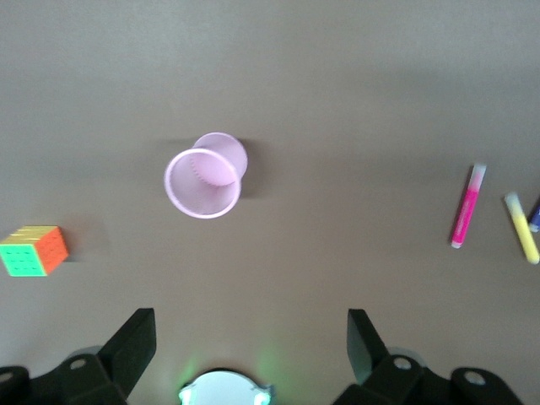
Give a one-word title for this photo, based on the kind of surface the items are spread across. Tabletop
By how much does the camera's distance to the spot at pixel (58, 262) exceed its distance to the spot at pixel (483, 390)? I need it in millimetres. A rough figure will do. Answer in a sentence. Depth-wise, the spot at pixel (58, 262) exceeds the spot at pixel (483, 390) by 448 millimeters.
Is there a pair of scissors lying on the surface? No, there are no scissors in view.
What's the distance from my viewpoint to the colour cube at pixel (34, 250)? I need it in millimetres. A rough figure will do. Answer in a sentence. The depth of the colour cube at pixel (34, 250) is 492 millimeters.
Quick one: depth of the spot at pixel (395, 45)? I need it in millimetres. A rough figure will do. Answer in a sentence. Seen from the camera, the spot at pixel (395, 45) lies at a depth of 398 millimeters.
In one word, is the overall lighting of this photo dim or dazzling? Dim
